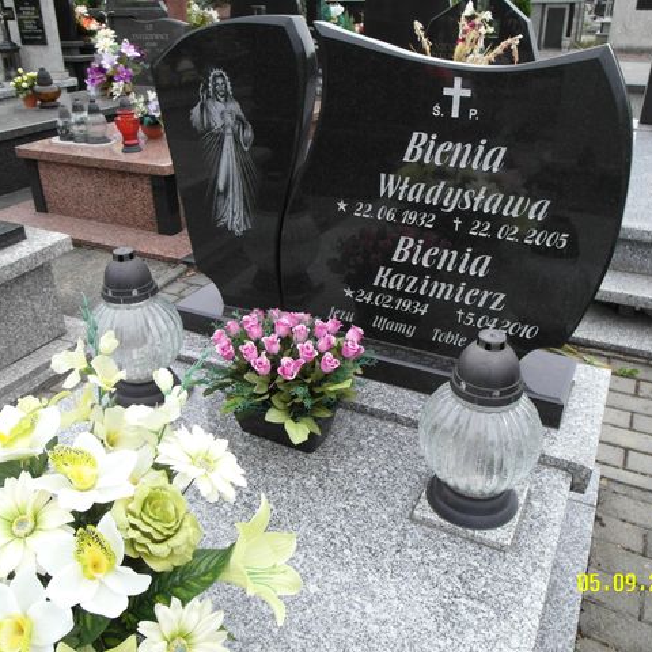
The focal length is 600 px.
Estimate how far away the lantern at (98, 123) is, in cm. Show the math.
Endpoints: (92, 98), (99, 143)
Physical span ≈ 28.6 cm
Span in the image = √((99 - 92)² + (143 - 98)²) = 46 px
Distance = focal length × physical span / span in the image = 600 × 28.6 / 46 = 373.0 cm
